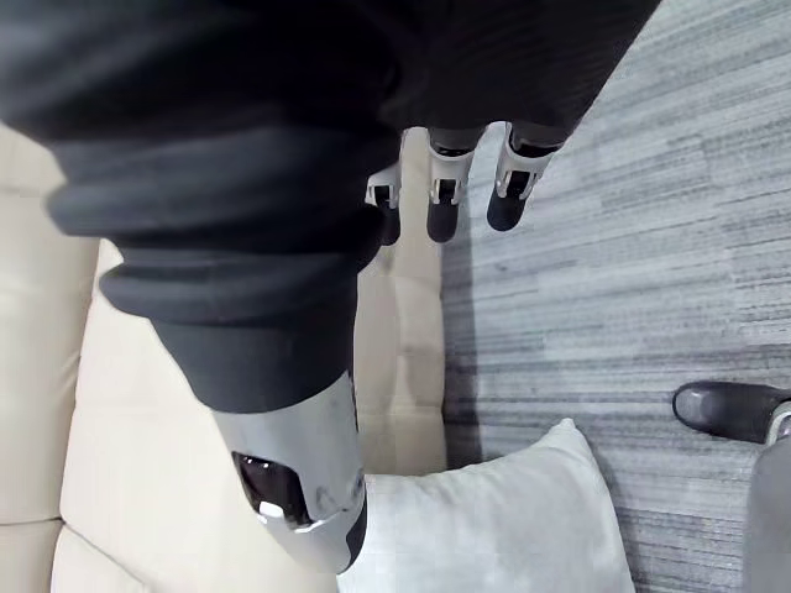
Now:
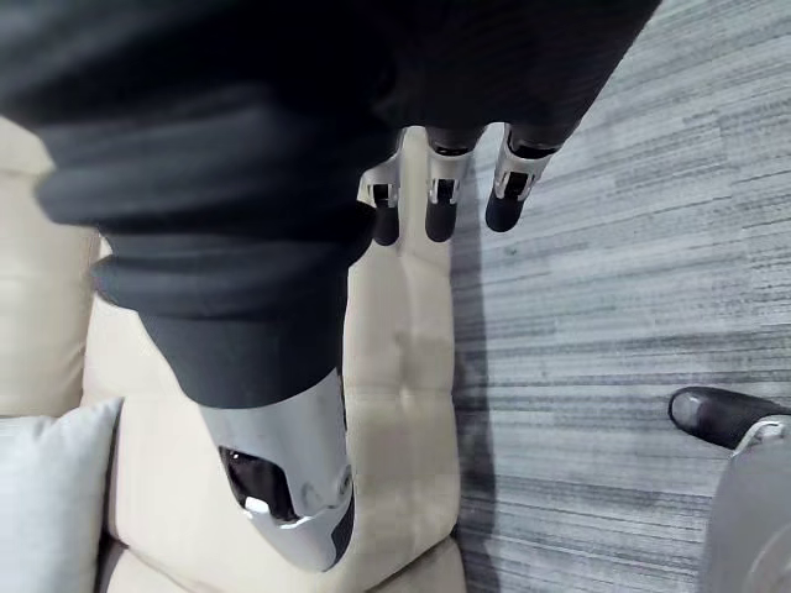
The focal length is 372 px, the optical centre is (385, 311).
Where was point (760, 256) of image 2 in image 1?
[744, 276]
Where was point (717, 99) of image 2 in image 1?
[700, 123]
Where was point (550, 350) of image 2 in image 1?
[539, 366]
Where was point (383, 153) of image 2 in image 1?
on the gripper
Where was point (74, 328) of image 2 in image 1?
[69, 340]
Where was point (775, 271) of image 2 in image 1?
[759, 291]
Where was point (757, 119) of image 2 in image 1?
[739, 142]
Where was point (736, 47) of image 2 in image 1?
[719, 72]
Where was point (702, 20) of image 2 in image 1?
[687, 45]
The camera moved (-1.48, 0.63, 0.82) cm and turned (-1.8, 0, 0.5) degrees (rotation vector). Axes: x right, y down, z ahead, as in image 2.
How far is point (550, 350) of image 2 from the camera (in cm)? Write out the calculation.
Same point in image 1: (539, 366)
Lens distortion: small
Without the rotation = (539, 366) rotated by (1.8, 0, -0.5) degrees = (539, 353)
Disparity in x = 539 - 550 = -11 px
Pixels from centre = 539 - 385 = 154 px
Depth = (focal length * move right - pixels from centre * move ahead) / disparity = (372 * (-1.48) - 154 * 0.82) / (-11) = (-550.56 - 126.28) / (-11) = -676.84 / (-11) = 61.5 cm
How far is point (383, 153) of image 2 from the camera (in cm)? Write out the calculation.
Same point in image 1: it moves with the camera, so can't triangulate
Depth ~ 5.7 cm
